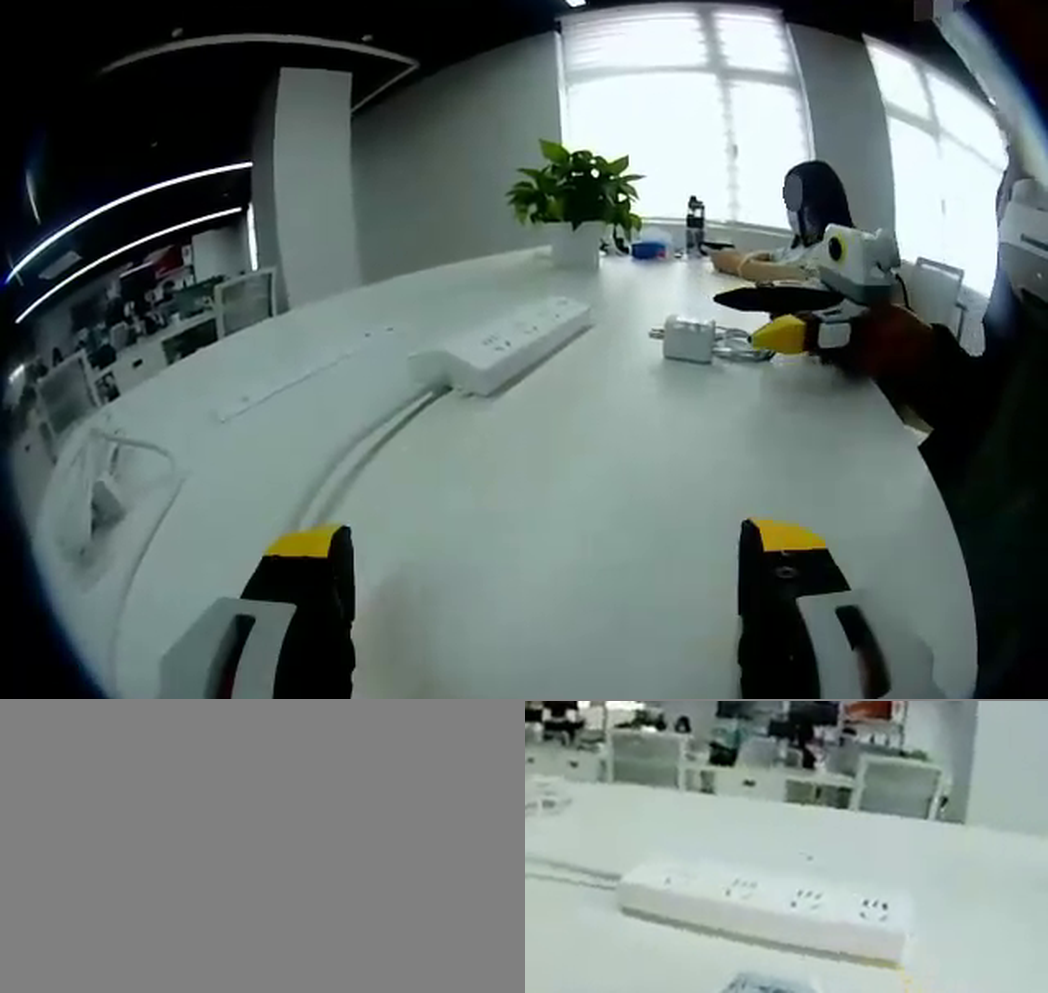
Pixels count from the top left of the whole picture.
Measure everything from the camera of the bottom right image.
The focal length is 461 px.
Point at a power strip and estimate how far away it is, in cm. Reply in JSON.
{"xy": [762, 909], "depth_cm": 29.7}
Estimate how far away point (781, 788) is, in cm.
253.8
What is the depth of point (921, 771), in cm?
202.0
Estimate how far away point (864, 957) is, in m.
0.282
